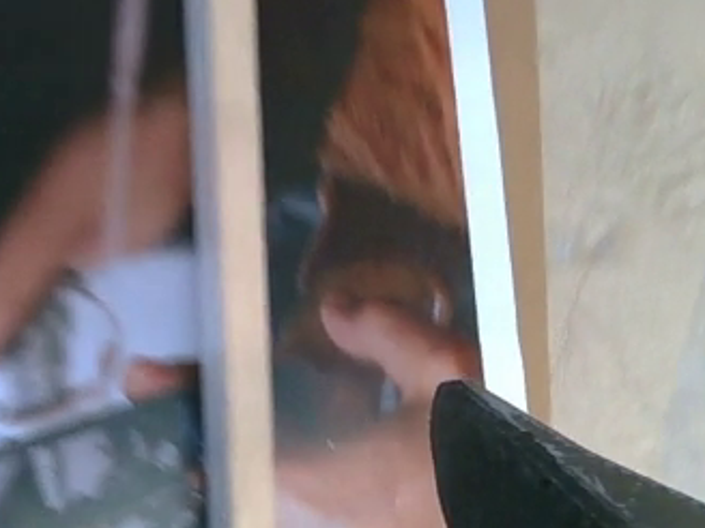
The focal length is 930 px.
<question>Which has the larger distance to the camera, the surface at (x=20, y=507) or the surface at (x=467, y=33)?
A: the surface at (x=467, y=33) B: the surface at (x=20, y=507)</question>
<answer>A</answer>
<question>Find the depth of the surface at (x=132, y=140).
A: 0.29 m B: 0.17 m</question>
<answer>A</answer>
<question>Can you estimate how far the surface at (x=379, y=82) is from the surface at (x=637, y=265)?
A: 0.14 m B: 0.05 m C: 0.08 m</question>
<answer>A</answer>
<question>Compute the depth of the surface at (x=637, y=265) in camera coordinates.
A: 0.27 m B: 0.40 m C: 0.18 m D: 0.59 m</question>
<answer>B</answer>
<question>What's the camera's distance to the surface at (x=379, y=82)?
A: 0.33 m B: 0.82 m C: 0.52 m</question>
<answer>A</answer>
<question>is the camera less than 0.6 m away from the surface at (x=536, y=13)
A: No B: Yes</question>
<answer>B</answer>
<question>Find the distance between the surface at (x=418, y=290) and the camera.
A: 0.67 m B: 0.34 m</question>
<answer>B</answer>
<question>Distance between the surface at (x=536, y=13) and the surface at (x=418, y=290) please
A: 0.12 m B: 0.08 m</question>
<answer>A</answer>
